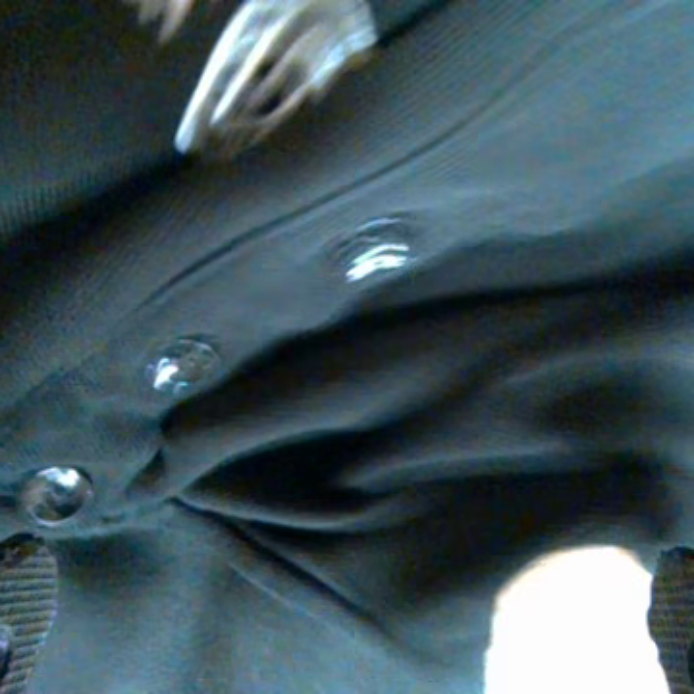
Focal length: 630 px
Measured against the claw, the black cloth @ <652, 369> lies right.
The remaining forward travel before the fingers are even with the black cloth @ <652, 369> is 0.040 m.
